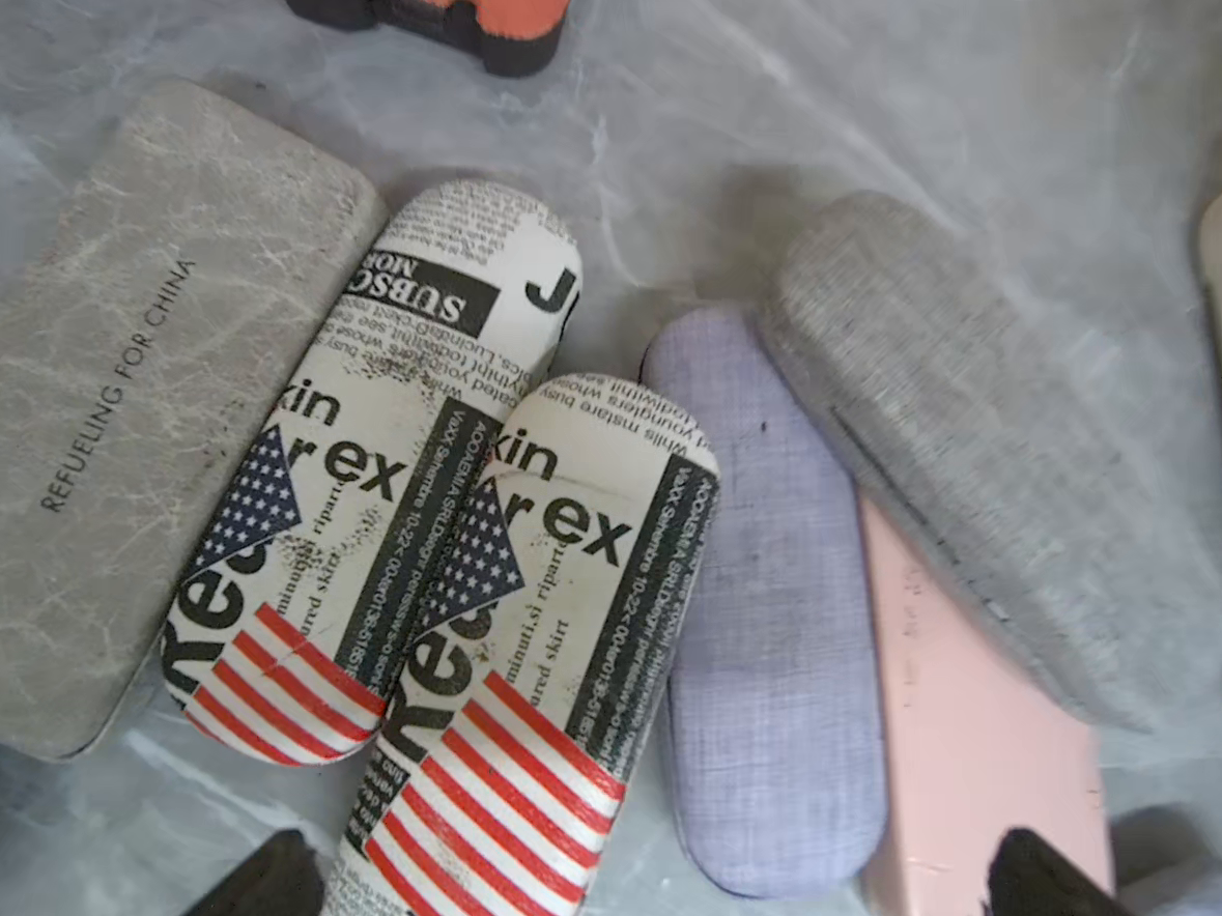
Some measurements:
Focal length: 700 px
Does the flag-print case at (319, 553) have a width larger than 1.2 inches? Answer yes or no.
Yes
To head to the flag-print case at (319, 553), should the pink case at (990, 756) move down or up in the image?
up
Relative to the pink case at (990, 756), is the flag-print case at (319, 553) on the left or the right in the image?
left
